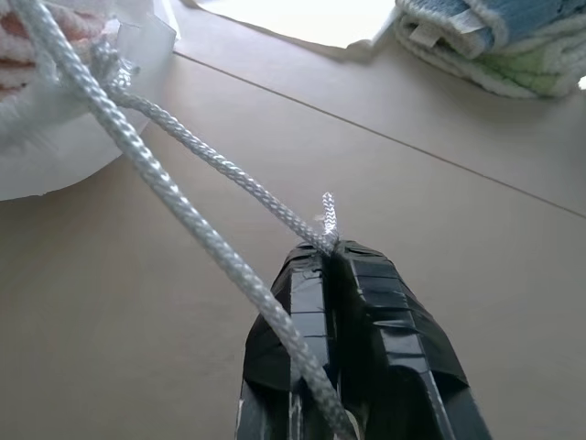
(1) Which is nearer to us in this shot, the surface at <423, 325> or the surface at <569, 59>?
Solution: The surface at <423, 325>.
(2) 5 centimeters — is the surface at <352, 263> closer than that to the camera?
Solution: No.
(3) How far would I have to move to get from the surface at <569, 59> to the surface at <348, 106> in a straight line, in cm? Round it.
Solution: Approximately 17 centimeters.
(4) Give me the depth of the surface at <298, 57>. Use cm. Round it.
Solution: Approximately 26 centimeters.
(5) Looking at this photo, would you say the surface at <348, 106> is nearer to the camera than the surface at <358, 422>?
Solution: No.
(6) Q: distance between the surface at <423, 325> and the surface at <298, 57>, in cm? Round it.
Solution: Approximately 25 centimeters.
